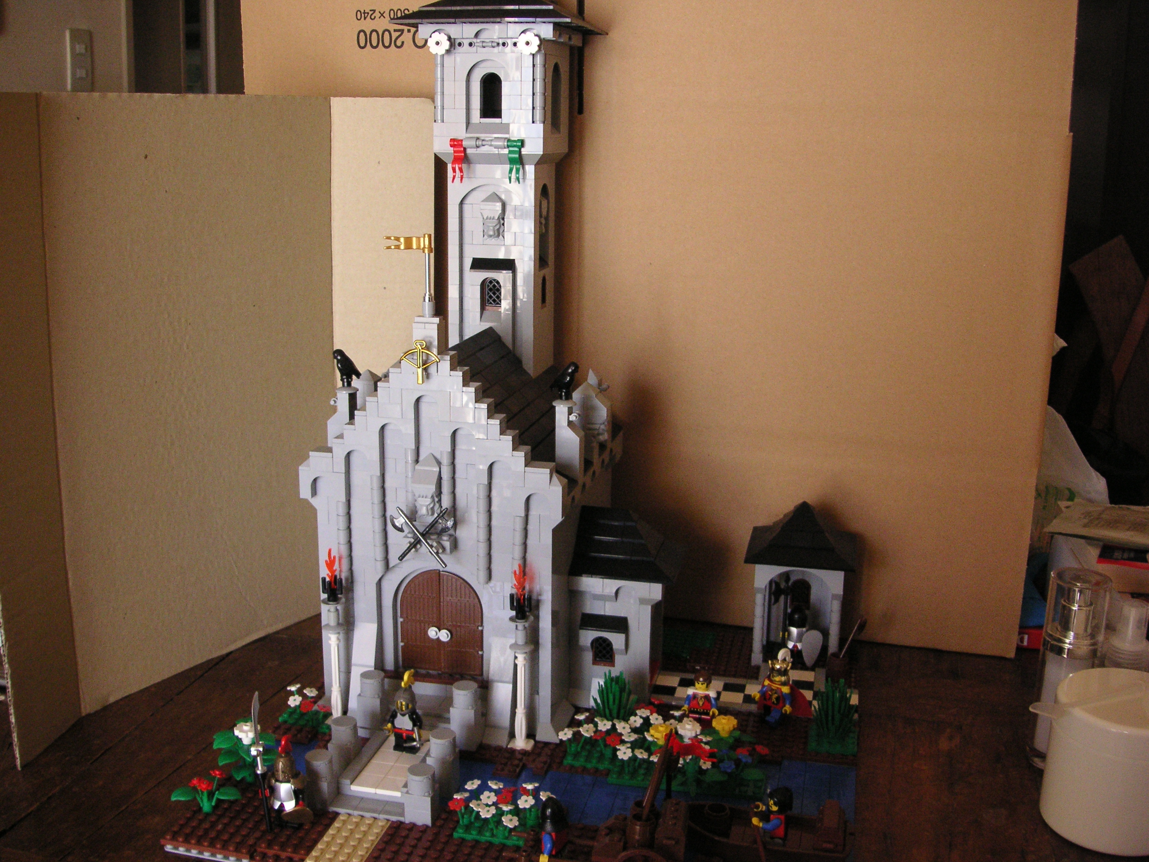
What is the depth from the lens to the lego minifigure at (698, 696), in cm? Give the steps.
Edges: (702, 669), (702, 723)
Real size across the line of sight: about 3.6 cm
Apparent size = 723 - 669 = 54 px
Focal length: about 1230 px
Distance = focal length * real size / apparent size = 1230 * 3.6 / 54 = 82.0 cm
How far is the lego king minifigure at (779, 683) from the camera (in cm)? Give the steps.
Edges: (783, 648), (809, 717)
Real size across the line of sight: about 5.0 cm
Apparent size = sqrt((809 - 783)^2 + (717 - 648)^2) = 74 px
Distance = focal length * real size / apparent size = 1230 * 5.0 / 74 = 83.1 cm
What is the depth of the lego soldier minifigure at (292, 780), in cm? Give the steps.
Edges: (284, 735), (301, 824)
Real size across the line of sight: about 5.3 cm
Apparent size = sqrt((301 - 284)^2 + (824 - 735)^2) = 91 px
Distance = focal length * real size / apparent size = 1230 * 5.3 / 91 = 71.6 cm
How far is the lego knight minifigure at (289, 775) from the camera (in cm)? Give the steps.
Edges: (284, 735), (300, 824)
Real size across the line of sight: about 5.3 cm
Apparent size = sqrt((300 - 284)^2 + (824 - 735)^2) = 90 px
Distance = focal length * real size / apparent size = 1230 * 5.3 / 90 = 72.4 cm
